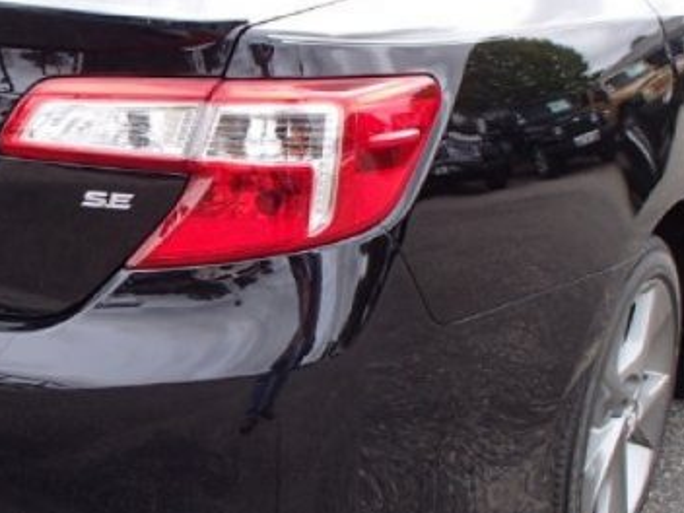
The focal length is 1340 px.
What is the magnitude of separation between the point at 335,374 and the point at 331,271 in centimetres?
13

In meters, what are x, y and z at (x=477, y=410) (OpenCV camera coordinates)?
(0.20, 0.22, 1.97)

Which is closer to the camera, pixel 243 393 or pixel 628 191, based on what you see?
pixel 243 393

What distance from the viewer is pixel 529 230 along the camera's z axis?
2.02 metres

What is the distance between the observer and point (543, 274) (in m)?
2.08

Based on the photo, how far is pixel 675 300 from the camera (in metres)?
2.71

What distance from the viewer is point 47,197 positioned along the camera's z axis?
1723 mm

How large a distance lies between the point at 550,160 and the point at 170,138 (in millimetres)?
652

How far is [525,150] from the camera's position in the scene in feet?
6.50

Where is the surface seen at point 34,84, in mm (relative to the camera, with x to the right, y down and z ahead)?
(-396, -221, 1703)

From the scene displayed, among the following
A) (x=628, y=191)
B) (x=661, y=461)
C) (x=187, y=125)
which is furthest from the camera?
(x=661, y=461)

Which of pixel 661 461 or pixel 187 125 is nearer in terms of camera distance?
pixel 187 125

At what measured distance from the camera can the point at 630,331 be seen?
251 centimetres

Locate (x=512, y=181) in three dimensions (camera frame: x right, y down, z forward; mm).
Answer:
(245, -109, 1959)

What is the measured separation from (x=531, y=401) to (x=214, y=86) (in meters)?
0.77

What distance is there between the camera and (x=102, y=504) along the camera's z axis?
69.5 inches

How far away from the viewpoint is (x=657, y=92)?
2.37m

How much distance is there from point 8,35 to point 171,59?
0.74ft

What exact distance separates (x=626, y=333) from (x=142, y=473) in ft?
3.55

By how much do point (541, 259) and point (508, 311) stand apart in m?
0.12

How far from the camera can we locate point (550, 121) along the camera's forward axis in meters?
2.05

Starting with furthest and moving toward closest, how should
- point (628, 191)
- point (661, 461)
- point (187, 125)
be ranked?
point (661, 461)
point (628, 191)
point (187, 125)

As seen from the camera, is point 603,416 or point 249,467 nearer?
point 249,467
